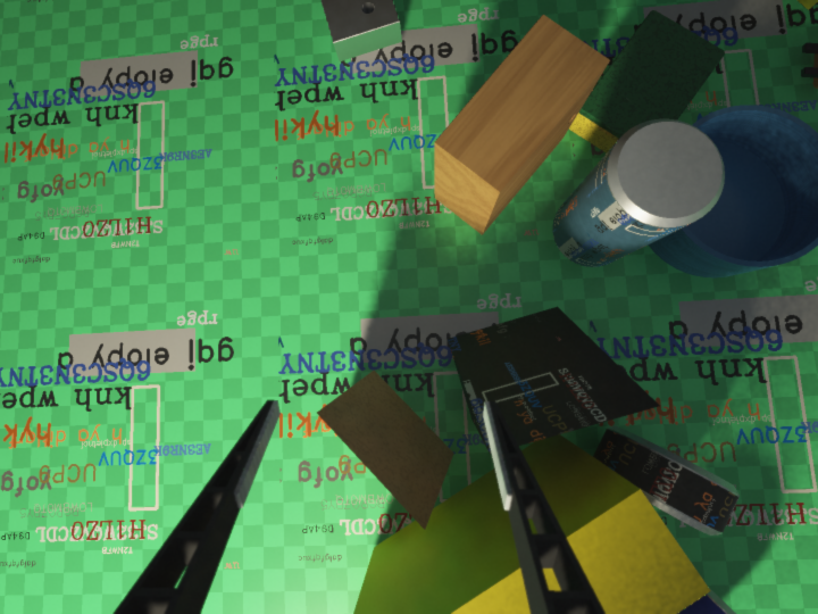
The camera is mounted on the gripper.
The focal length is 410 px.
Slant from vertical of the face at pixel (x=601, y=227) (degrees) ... 0°
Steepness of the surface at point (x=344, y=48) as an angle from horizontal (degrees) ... 90°
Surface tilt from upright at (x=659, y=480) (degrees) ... 61°
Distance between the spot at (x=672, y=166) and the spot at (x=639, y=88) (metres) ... 0.144 m
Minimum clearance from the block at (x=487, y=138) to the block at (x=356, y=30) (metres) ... 0.121 m
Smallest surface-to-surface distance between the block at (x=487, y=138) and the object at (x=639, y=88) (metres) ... 0.009 m
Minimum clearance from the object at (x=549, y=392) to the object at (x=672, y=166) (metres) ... 0.040 m
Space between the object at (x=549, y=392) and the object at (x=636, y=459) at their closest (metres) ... 0.026 m
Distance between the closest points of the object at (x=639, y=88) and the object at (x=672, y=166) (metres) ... 0.032 m
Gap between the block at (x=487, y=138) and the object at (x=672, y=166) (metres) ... 0.037 m
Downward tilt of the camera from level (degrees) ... 83°
